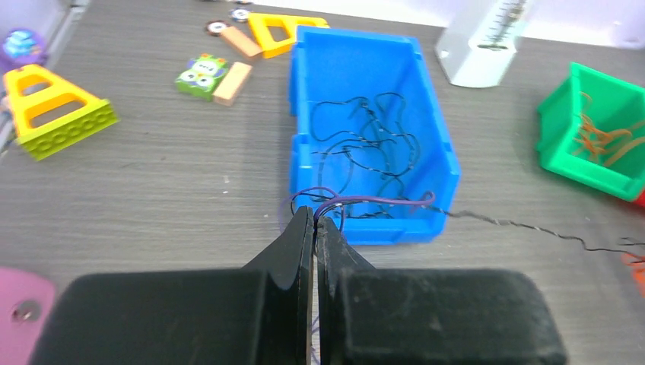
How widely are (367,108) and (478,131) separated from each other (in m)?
0.180

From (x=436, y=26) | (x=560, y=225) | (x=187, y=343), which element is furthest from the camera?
(x=436, y=26)

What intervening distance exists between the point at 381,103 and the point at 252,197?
21.8 cm

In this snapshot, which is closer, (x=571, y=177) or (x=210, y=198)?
(x=210, y=198)

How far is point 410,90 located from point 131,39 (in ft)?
1.376

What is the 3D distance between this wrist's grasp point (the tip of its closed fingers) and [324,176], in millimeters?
265

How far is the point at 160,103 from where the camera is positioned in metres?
0.435

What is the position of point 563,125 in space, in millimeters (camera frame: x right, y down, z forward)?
(336, -81, 452)

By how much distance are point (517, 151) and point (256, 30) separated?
0.446 meters

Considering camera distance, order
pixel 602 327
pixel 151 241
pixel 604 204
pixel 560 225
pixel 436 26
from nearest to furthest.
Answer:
pixel 151 241 < pixel 602 327 < pixel 560 225 < pixel 604 204 < pixel 436 26

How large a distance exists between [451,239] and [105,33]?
574 millimetres

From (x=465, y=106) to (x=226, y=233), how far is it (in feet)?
1.361

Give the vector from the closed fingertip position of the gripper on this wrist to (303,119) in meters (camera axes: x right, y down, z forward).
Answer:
(-0.014, -0.079, 0.162)

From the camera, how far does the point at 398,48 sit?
406 millimetres

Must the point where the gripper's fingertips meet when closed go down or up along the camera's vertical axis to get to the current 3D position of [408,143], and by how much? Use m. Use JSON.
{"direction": "up", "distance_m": 0.066}

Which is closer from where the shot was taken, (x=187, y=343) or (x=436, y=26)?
(x=187, y=343)

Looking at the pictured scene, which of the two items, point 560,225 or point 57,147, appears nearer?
point 57,147

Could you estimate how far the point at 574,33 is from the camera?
69.7 centimetres

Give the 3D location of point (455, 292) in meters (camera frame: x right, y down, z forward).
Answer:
(0.014, 0.011, 0.033)

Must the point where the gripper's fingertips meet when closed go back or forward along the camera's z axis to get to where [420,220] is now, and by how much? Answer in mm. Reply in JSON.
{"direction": "forward", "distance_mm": 188}

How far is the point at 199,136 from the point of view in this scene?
0.418 m

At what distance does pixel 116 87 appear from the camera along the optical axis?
440 mm

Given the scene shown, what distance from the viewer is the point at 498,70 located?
536mm

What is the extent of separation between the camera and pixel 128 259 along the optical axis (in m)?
0.328

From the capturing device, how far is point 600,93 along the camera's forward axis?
510 mm

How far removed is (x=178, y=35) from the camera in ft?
1.680

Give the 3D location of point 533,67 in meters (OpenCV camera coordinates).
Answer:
(0.399, -0.220, 0.615)
